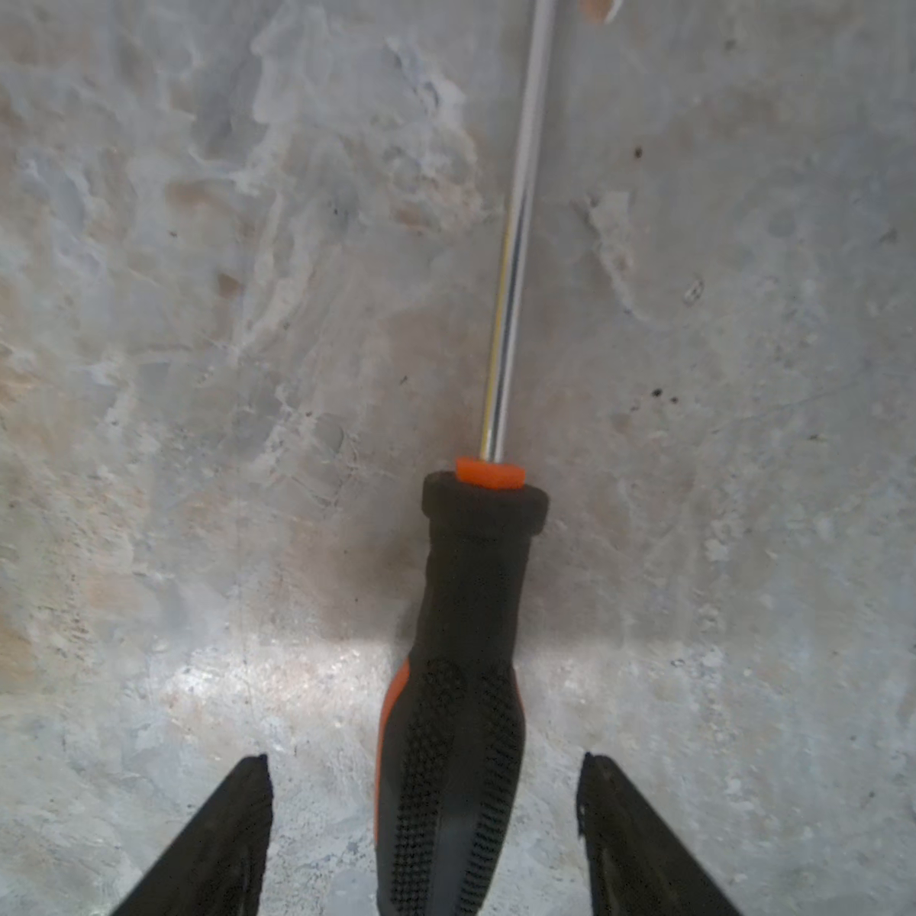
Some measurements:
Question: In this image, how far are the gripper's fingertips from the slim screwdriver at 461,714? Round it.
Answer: Around 1 centimeter.

